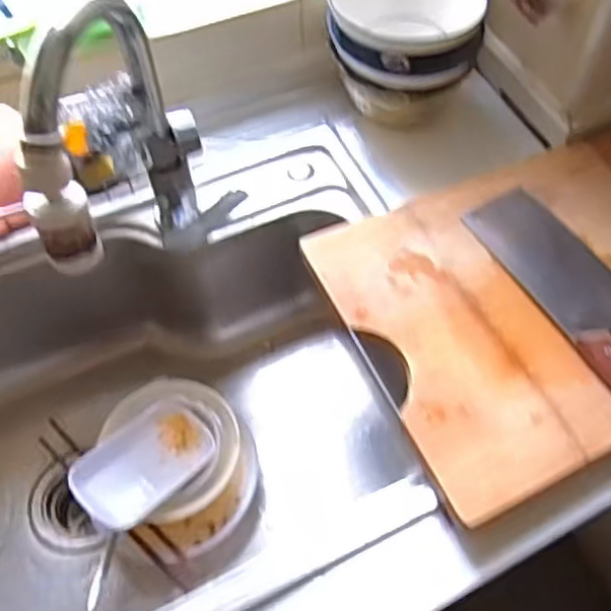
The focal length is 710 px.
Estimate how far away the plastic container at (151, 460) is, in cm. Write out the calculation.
Opposite edges: (85, 513), (200, 417)
Real span ≈ 15.5 cm
Span in the image = sqrt((200 - 85)^2 + (513 - 417)^2) = 150 px
Distance from the camera = focal length * real span / span in the image = 710 * 15.5 / 150 = 73.4 cm
